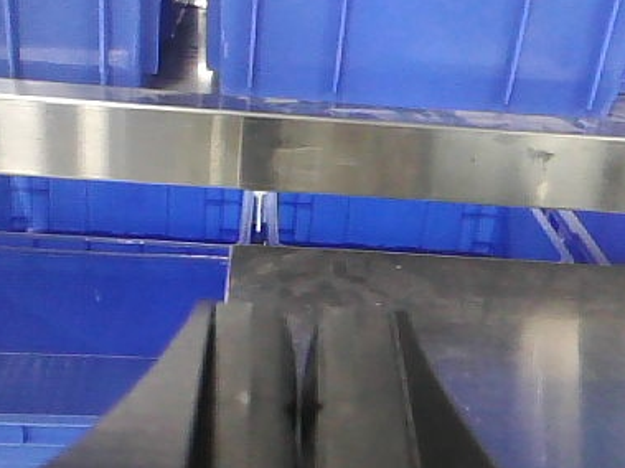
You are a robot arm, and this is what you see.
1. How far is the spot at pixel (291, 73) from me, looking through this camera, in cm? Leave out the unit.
61.2
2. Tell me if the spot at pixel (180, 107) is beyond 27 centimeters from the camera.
Yes
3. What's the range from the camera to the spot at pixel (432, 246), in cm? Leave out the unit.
146.3
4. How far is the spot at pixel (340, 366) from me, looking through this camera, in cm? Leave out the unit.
10.2
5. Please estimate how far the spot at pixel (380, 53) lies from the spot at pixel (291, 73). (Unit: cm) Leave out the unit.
6.9
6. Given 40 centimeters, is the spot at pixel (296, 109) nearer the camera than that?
No
